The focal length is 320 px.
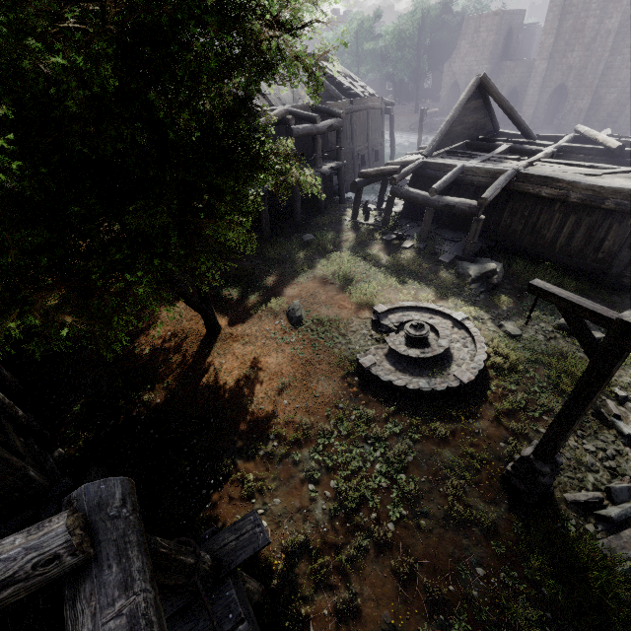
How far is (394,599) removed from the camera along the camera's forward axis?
5.75 meters

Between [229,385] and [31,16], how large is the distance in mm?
8304

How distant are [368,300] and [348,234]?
19.5 ft

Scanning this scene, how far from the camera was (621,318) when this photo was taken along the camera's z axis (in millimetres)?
4215

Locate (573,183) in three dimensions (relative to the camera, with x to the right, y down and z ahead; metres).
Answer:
(10.02, -5.11, 12.26)

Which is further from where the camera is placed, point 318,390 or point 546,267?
point 546,267

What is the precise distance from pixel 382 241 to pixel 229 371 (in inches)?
416

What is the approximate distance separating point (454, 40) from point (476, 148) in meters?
36.7

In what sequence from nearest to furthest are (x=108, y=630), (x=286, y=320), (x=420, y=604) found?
(x=108, y=630), (x=420, y=604), (x=286, y=320)

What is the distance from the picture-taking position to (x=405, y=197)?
15.2 metres

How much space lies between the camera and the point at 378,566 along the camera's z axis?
6129 mm

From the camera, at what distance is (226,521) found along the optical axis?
6867 mm

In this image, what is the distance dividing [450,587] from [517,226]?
45.9 ft

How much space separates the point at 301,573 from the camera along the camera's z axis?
240 inches

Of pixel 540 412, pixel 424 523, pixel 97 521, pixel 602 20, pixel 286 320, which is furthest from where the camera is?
pixel 602 20

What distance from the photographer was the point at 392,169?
607 inches

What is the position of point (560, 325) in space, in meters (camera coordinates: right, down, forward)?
(8.45, 0.36, 10.88)

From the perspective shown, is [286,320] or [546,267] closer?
[286,320]

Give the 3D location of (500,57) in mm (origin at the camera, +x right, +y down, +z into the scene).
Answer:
(21552, -30057, 36781)

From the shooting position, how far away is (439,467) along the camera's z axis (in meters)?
7.52

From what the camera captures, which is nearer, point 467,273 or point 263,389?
point 263,389

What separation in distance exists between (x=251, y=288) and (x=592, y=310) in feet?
37.8

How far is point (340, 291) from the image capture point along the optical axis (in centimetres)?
1341
